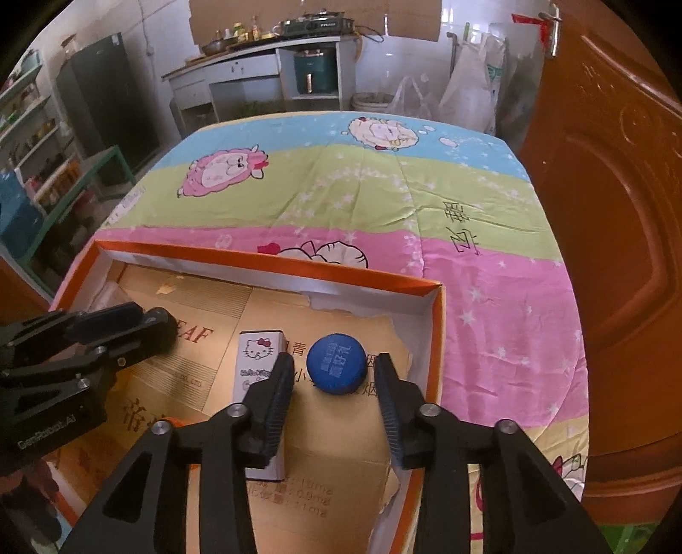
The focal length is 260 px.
Prompt: Pick the nearer of the spot at pixel column 339, row 234 and the spot at pixel column 284, row 89.
Response: the spot at pixel column 339, row 234

Prompt: Calculate the distance from the spot at pixel column 284, row 89 to the spot at pixel column 546, row 295. Give it in cm. Roughly is fine. Don't use digits.
Response: one hundred fifty-six centimetres

Prompt: Quick one: depth of the spot at pixel column 472, row 384 in cm? Roughly is fine. Don't use digits.
Response: thirteen centimetres

Prompt: Distance of the spot at pixel column 546, row 295 from the lens in cm? Roughly is fine. Don't use digits.
Response: fifteen centimetres

Prompt: Along the viewing direction, how far away is the spot at pixel column 307, row 374 in cm? Roughly is fine. Don't use digits.
Response: thirteen centimetres

Prompt: Estimate how far from the lens the spot at pixel column 432, row 212 is. Give it in cm. Roughly is fine. Don't use digits.
Response: twenty centimetres

